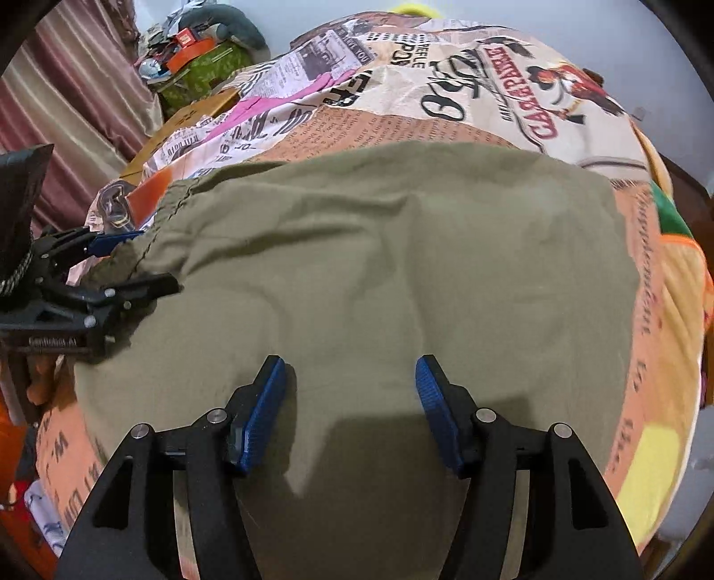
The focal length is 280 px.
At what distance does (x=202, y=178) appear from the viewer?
0.177m

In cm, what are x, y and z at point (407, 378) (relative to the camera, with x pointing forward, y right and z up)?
(11.3, 2.5, -3.5)

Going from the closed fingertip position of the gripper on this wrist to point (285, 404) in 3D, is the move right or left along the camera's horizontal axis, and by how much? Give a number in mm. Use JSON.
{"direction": "left", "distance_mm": 29}

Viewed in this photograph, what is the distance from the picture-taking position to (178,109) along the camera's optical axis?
1.142 meters

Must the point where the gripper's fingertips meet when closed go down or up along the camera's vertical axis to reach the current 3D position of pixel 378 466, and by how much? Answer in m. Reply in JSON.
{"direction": "down", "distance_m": 0.032}

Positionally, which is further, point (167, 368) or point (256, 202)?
point (256, 202)

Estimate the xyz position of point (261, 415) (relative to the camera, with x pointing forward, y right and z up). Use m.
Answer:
(0.080, -0.028, -0.038)

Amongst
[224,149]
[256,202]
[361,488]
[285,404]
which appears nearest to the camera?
[361,488]

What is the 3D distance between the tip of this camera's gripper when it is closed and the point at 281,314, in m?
0.044

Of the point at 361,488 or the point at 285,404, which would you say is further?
the point at 285,404

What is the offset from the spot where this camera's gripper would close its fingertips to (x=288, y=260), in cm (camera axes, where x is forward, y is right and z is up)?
(1.9, -3.4, 5.6)

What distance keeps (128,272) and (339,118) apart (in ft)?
0.900

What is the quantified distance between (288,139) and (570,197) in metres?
0.288

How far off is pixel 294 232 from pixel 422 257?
0.073 metres

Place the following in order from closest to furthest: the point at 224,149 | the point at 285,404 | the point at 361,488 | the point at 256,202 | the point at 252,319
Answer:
the point at 361,488 → the point at 285,404 → the point at 252,319 → the point at 256,202 → the point at 224,149

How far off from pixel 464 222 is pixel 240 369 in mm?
145

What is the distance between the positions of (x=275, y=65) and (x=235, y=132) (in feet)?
1.251

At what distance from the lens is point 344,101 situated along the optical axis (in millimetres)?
285

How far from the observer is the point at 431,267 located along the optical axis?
14.2cm

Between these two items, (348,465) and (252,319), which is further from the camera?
(252,319)

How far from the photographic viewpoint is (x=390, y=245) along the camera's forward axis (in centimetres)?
15.1

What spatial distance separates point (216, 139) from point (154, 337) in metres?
0.303

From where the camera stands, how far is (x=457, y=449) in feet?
0.211

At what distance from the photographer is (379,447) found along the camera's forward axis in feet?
0.325

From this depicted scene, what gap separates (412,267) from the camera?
0.143 meters

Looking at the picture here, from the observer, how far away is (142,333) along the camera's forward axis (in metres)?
0.130

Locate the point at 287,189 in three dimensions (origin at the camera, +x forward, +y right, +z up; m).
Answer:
(0.159, -0.038, 0.067)
